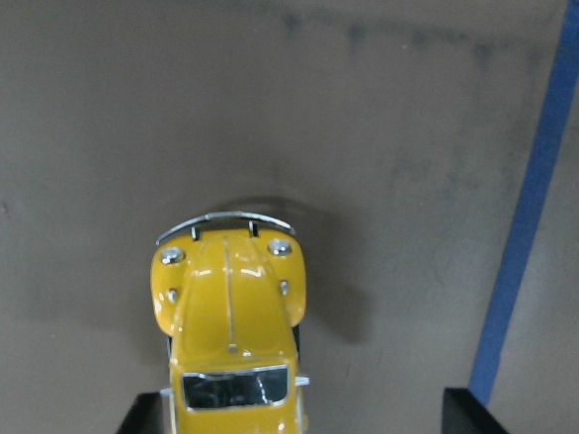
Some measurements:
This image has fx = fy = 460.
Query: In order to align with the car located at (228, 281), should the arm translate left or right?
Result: Left
